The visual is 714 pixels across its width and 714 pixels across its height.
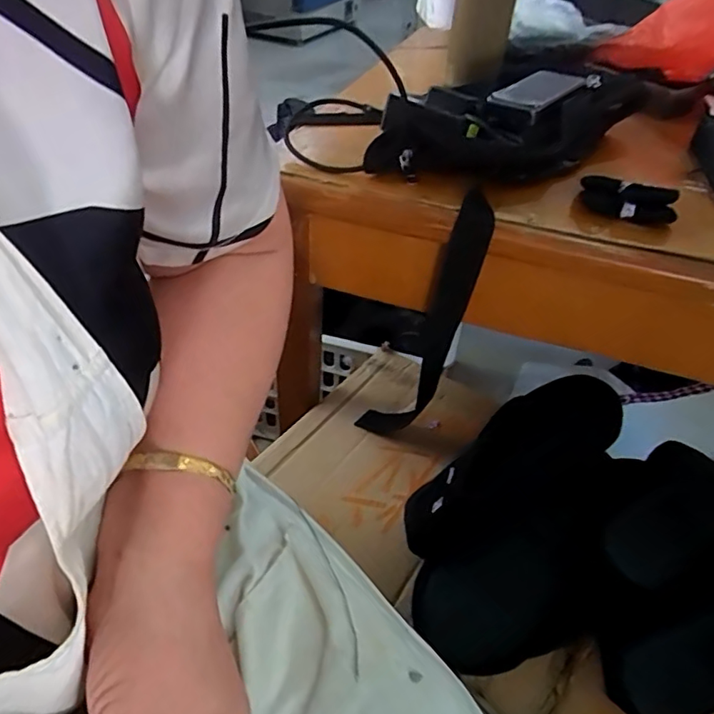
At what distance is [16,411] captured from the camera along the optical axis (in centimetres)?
16.3

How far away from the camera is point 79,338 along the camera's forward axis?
17.0cm

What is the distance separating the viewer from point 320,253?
53.0cm

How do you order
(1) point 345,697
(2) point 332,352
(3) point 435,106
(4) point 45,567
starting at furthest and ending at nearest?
(2) point 332,352, (3) point 435,106, (1) point 345,697, (4) point 45,567

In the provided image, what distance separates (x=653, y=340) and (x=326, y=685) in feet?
1.21

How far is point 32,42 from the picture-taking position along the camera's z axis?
0.479 ft

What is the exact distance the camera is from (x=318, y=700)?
0.29 meters

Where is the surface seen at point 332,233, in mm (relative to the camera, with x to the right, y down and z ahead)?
(-22, -111, 509)

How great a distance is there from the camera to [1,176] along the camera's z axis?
15.4 cm

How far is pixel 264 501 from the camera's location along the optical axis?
40.6cm

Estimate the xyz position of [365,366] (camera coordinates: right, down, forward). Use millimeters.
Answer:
(12, 13, 743)

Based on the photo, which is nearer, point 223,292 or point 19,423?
point 19,423

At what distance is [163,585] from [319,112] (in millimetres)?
565

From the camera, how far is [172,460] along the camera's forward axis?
0.27m

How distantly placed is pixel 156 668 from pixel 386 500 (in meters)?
0.37

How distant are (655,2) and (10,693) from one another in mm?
897

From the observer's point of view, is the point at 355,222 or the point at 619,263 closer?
the point at 619,263

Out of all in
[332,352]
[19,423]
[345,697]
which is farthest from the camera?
[332,352]

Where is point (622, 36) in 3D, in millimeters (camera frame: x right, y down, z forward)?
(336, -405, 712)

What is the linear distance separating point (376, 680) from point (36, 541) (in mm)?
184

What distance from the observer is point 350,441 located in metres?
0.65

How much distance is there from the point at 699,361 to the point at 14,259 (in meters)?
0.50

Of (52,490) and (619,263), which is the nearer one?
(52,490)
